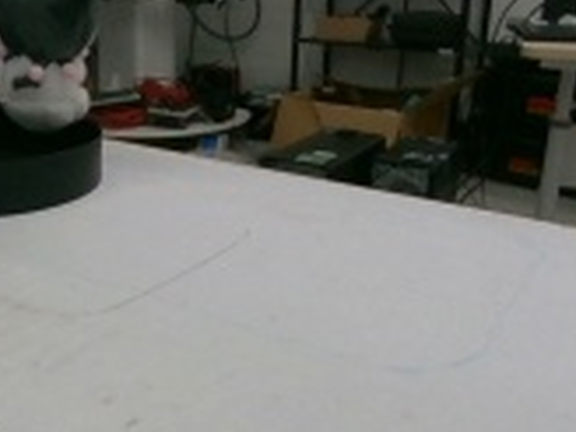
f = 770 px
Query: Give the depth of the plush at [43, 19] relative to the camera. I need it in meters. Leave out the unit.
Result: 0.433
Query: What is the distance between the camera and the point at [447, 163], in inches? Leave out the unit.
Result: 74.2
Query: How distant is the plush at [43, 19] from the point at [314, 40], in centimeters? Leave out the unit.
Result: 286.9
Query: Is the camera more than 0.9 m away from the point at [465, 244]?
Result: No
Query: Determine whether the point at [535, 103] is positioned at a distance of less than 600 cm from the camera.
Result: Yes
